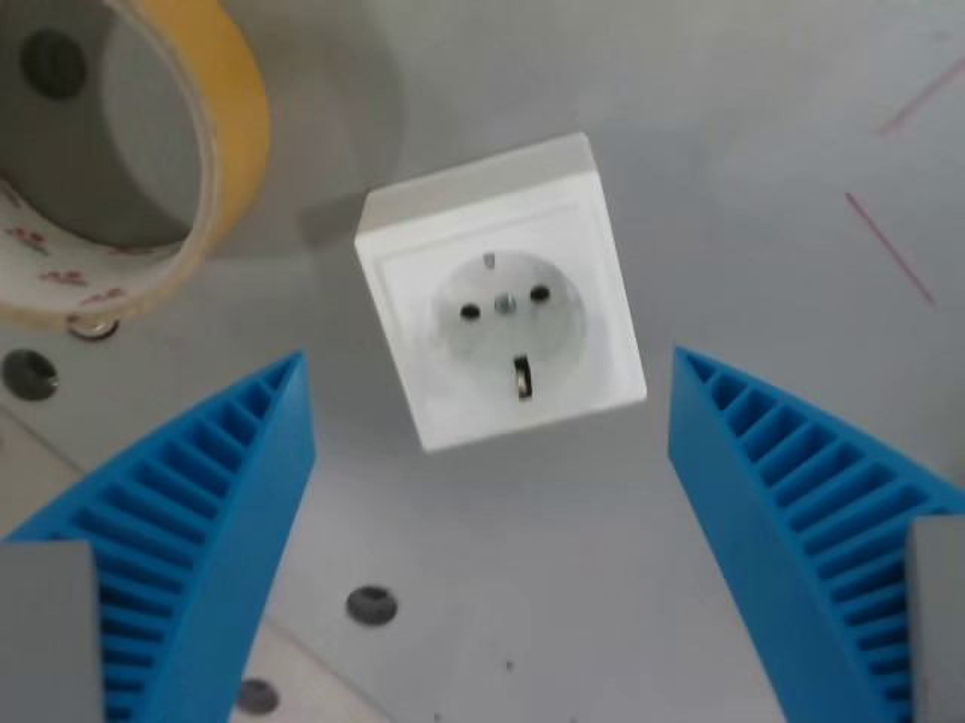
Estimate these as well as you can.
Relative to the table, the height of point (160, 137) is 0cm.
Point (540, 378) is 4cm above the table.
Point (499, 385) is 4cm above the table.
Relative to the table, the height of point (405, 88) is 0cm.
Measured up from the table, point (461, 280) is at 4cm.
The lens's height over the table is 26cm.
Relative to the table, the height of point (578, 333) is 5cm.
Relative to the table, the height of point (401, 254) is 5cm.
